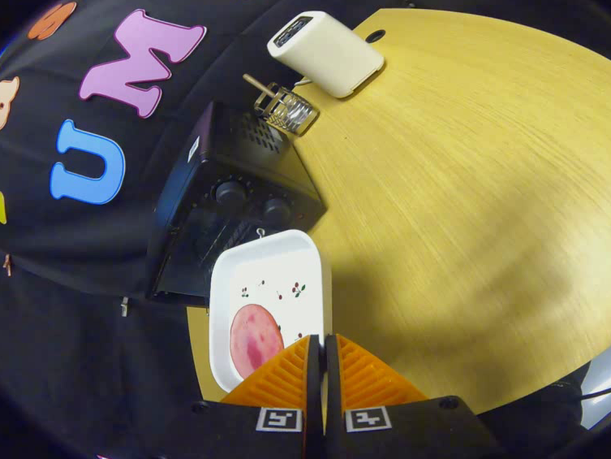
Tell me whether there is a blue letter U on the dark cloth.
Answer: Yes, a blue letter U is on the dark cloth.
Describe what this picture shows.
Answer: A gripper with orange fingers is over a white tray holding a pink oval item, beside a black appliance and a white device on a yellowish wood-grain table, with colorful letters on dark cloth behind.
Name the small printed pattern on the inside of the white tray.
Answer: Red cherries with green leaves
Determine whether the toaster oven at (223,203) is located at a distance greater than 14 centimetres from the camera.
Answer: Yes
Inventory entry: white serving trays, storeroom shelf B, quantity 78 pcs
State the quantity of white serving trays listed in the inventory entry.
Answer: The entry lists 78 pcs of white serving trays.
